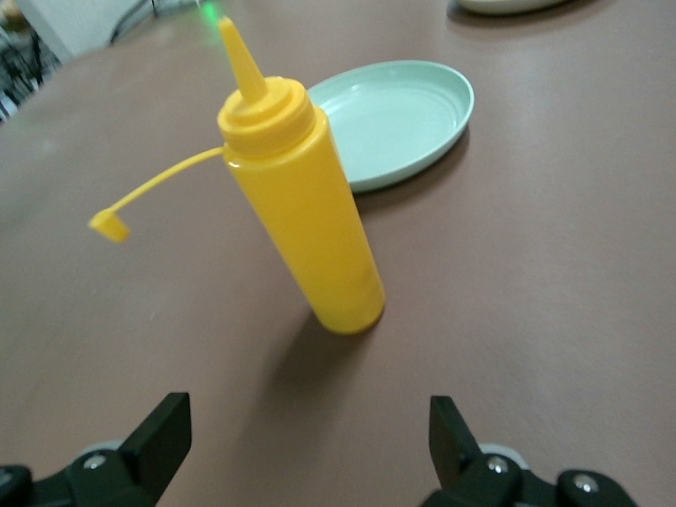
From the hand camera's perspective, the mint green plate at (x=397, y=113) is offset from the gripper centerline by 17 centimetres up.
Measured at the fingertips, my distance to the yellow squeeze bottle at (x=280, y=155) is 10 centimetres.
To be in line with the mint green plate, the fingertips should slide 7 centimetres to the right.
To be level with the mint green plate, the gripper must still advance 26 centimetres.
